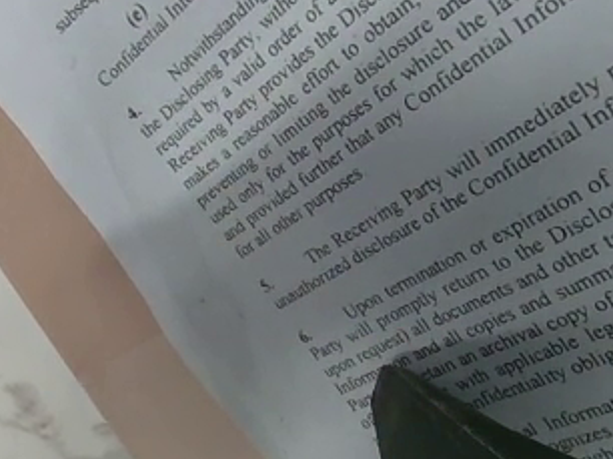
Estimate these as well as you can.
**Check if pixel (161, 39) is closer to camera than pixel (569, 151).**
No

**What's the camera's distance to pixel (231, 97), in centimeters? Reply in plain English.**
14.6 cm.

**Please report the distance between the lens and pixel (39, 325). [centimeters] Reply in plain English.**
Its depth is about 19.3 cm.

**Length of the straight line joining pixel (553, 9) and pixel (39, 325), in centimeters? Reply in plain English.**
I'd say 13.8 cm.

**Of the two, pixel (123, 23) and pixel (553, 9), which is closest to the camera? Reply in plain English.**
Pixel (553, 9), I think.

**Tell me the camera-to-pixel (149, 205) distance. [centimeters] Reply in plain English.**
Its depth is about 16.4 cm.

